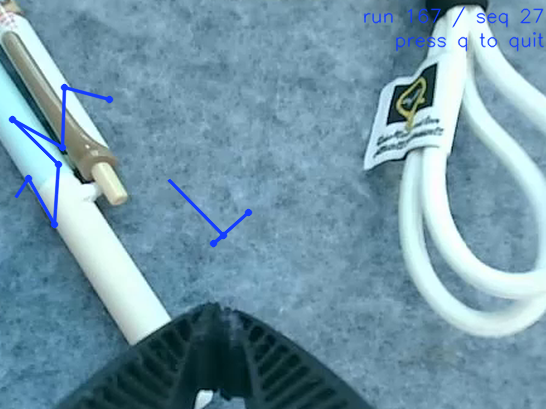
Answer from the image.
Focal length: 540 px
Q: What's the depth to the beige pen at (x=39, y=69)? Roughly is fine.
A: Depth: 15 centimeters.
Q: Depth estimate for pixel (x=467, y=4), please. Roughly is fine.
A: The depth is 15 centimeters.
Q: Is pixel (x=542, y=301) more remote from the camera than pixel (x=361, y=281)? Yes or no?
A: No
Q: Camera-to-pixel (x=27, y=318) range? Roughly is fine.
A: Its depth is about 14 centimeters.
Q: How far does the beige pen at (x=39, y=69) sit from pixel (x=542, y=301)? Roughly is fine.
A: Estimated: 14 centimeters.
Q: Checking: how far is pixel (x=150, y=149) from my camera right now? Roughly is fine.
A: Somewhere near 16 centimeters.
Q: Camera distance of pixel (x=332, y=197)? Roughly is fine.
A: Depth: 15 centimeters.
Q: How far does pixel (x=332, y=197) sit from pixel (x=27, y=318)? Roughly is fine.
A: About 9 centimeters, straight-line.
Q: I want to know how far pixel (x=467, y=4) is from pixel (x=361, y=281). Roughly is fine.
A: They're about 8 centimeters apart.
